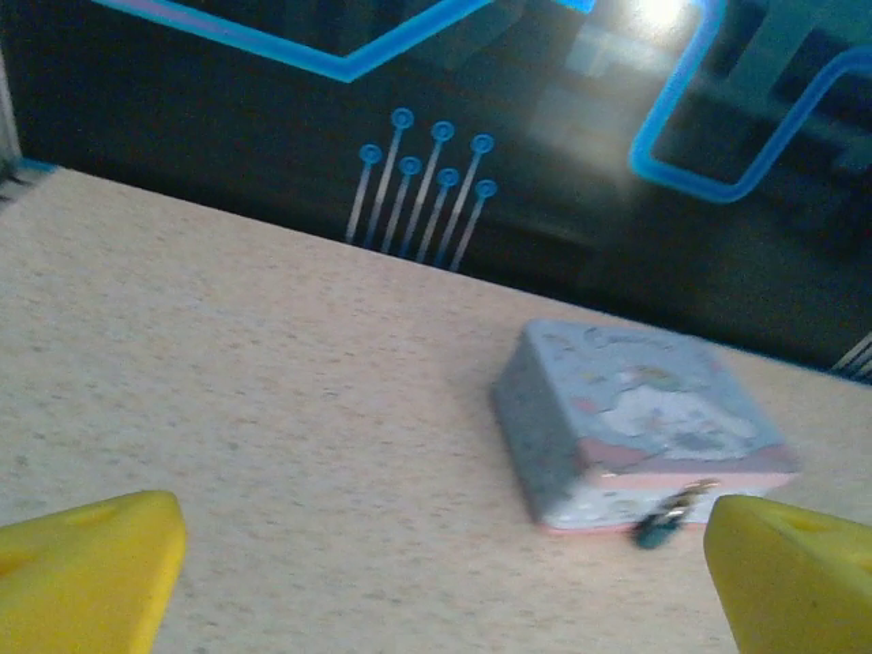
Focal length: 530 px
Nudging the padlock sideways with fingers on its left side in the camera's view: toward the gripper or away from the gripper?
Away from the gripper

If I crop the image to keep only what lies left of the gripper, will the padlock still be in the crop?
No

